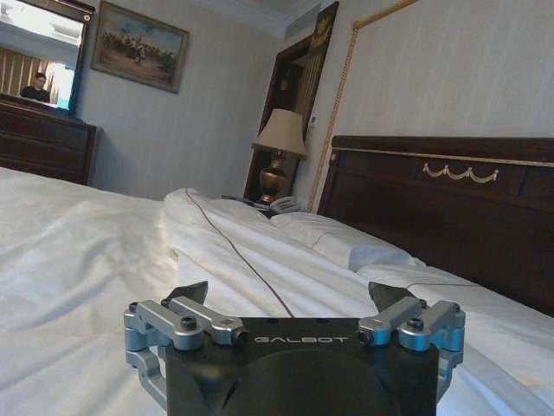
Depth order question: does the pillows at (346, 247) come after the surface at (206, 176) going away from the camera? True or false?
False

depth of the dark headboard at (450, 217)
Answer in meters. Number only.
1.32

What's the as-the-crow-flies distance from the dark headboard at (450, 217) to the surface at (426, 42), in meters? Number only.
0.92

